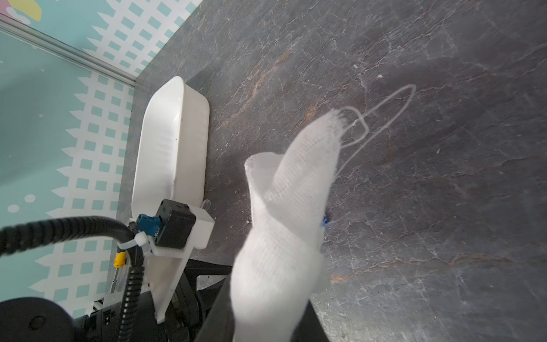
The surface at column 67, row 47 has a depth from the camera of 63.3cm.
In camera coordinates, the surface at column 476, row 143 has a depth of 16.9cm.
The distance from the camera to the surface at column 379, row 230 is 19.7cm.
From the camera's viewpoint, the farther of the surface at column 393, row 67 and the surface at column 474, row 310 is the surface at column 393, row 67.
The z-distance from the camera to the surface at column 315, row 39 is 27.4cm.
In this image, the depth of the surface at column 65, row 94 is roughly 63.4cm.
